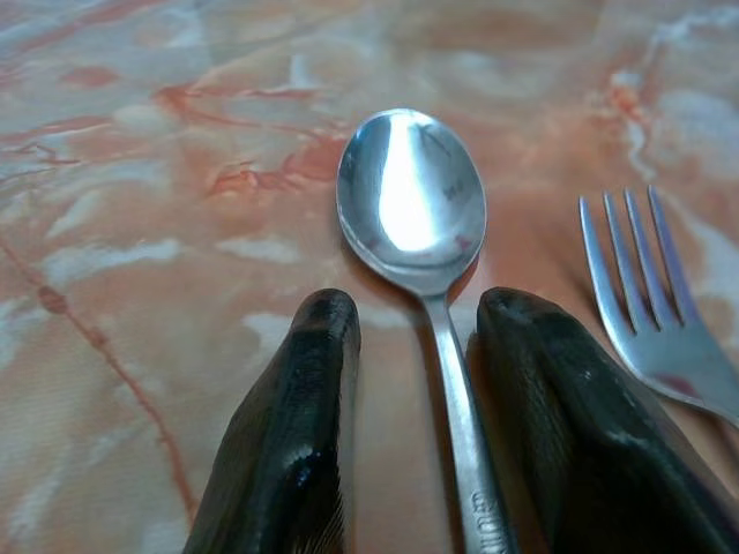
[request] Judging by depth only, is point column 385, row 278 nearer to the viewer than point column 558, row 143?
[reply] yes
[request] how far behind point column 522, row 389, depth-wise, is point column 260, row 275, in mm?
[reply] 36 millimeters
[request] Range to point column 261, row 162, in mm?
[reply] 148 millimeters
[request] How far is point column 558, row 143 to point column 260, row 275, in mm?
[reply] 103 millimeters
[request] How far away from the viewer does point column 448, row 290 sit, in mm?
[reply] 114 millimeters
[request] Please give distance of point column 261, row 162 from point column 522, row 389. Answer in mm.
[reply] 106 millimeters
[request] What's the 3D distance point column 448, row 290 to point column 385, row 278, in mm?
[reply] 16 millimeters
